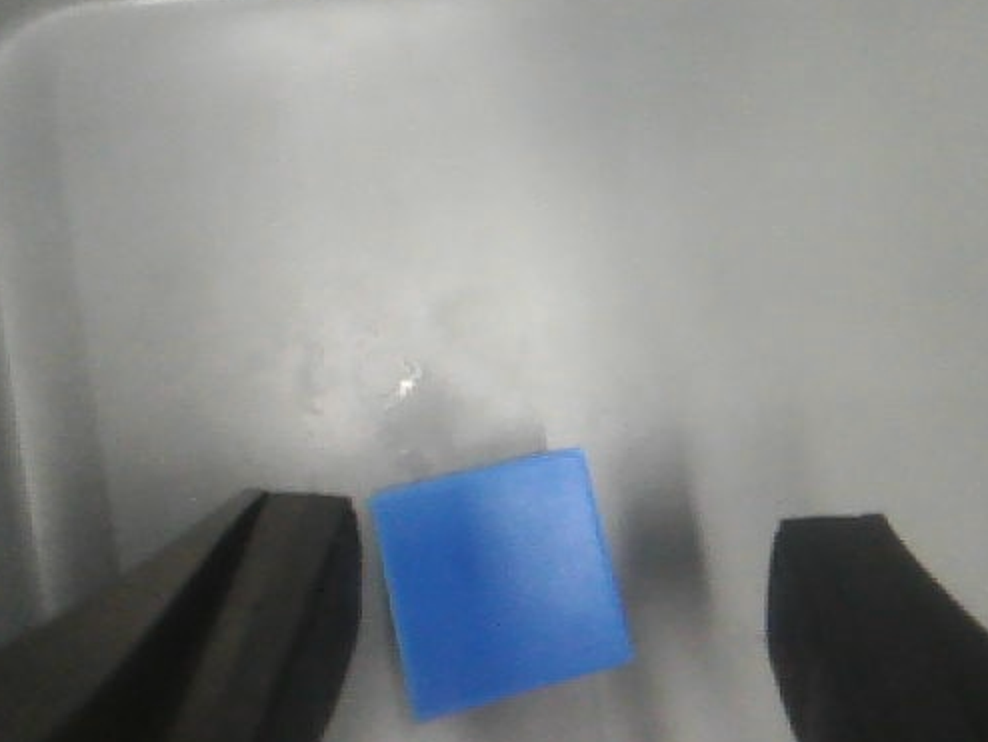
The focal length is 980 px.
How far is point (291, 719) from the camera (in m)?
0.087
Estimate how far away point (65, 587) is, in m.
0.175
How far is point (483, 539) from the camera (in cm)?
15.6
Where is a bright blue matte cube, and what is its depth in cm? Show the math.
Position in the image: (497, 565)
Opposite edges: (472, 471), (525, 691)
Apparent size = √((525 - 472)² + (691 - 471)²) = 226 px
True size ≈ 3.5 cm
Depth = focal length × true size / apparent size = 980 × 3.5 / 226 = 15.2 cm
